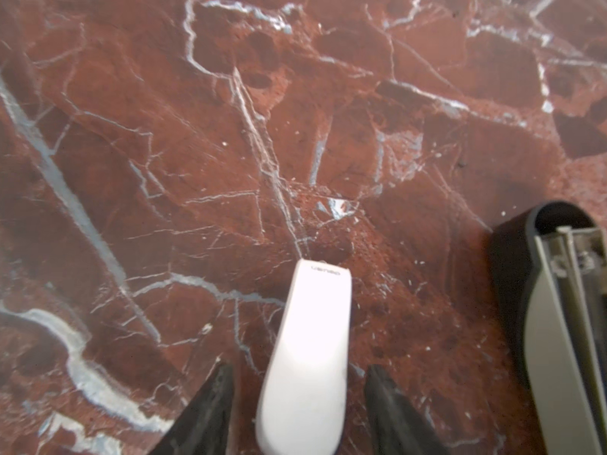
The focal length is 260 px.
- which is nearer, pixel <389, 124> or pixel <128, 390>
- Pixel <128, 390>
- camera to the white stapler located at <307, 346> distance pls
(Unit: centimetres) Say it as you would aloud.
- Eight centimetres
- Compute the depth of pixel <284, 28> in camera coordinates. (Unit: centimetres) Say it as you would aloud.
- Fifteen centimetres
- Tell me the distance between the camera and pixel <400, 17>. (Unit: centimetres) Say it as you would aloud.
- Fifteen centimetres
- Please report the distance between the lens and the black stapler located at <572, 334>. (Unit: centimetres) Say it as you would aloud.
- Nine centimetres
- Give me the depth of pixel <480, 104>. (Unit: centimetres) Say it as you would aloud.
- Fourteen centimetres
- Estimate, in the real 3D scene, the distance from the white stapler located at <307, 346> to the black stapler located at <572, 334>. (Unit: centimetres) Say it as you would aloud.
- Nine centimetres
- Please verify whether the lens is less than 20 centimetres from pixel <576, 151>. (yes/no)
- Yes
